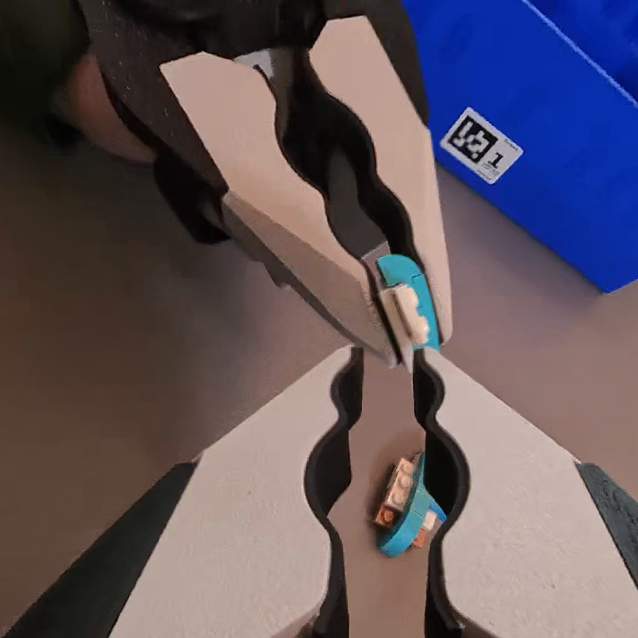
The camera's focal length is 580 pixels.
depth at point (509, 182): 35.2 cm
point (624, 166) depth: 30.8 cm
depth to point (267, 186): 16.8 cm
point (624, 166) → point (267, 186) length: 23.1 cm
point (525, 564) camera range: 7.0 cm
